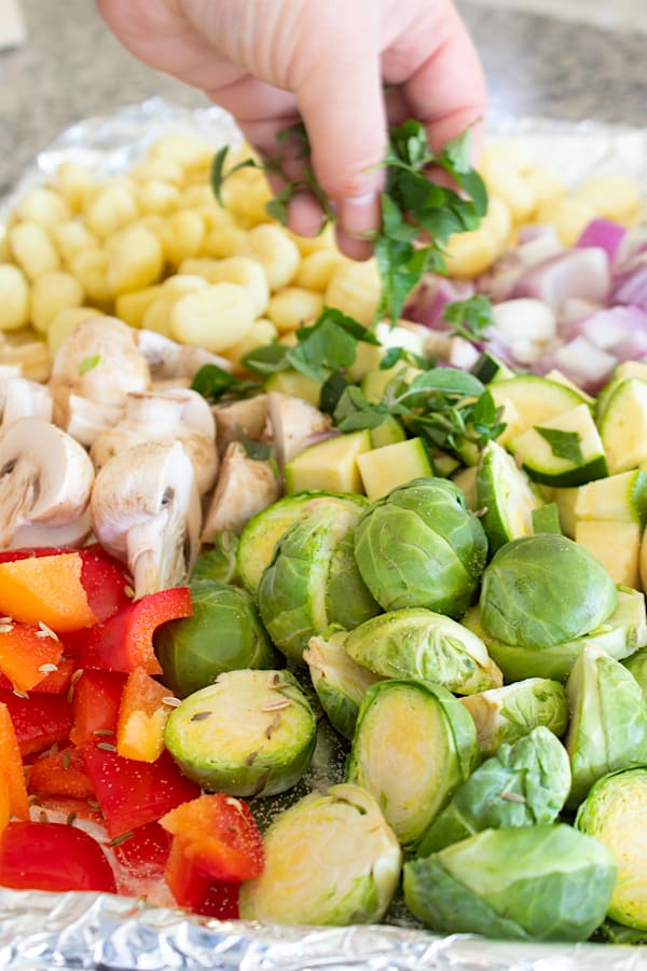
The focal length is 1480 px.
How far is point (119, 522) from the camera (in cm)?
36.1
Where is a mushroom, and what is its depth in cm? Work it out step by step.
Location: (149, 513)
Edges: (140, 442), (157, 589)
Apparent span = sqrt((157 - 140)^2 + (589 - 442)^2) = 148 px
True span: about 3.6 cm
Distance from the camera = focal length * true span / apparent span = 1480 * 3.6 / 148 = 36.0 cm
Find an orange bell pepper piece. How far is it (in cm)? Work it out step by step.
Location: (141, 718)
Edges: (139, 761), (143, 669)
Apparent span = sqrt((143 - 139)^2 + (761 - 669)^2) = 92 px
True span: about 2.0 cm
Distance from the camera = focal length * true span / apparent span = 1480 * 2.0 / 92 = 32.2 cm
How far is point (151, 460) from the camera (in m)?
0.360
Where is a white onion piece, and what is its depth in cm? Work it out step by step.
Location: (566, 277)
Edges: (513, 289), (608, 269)
Apparent span = sqrt((608 - 513)^2 + (289 - 269)^2) = 97 px
True span: about 3.1 cm
Distance from the camera = focal length * true span / apparent span = 1480 * 3.1 / 97 = 47.3 cm
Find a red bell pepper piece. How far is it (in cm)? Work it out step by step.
Location: (134, 787)
Edges: (87, 774), (195, 797)
Apparent span = sqrt((195 - 87)^2 + (797 - 774)^2) = 110 px
True span: about 2.4 cm
Distance from the camera = focal length * true span / apparent span = 1480 * 2.4 / 110 = 32.3 cm
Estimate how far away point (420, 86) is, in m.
0.439
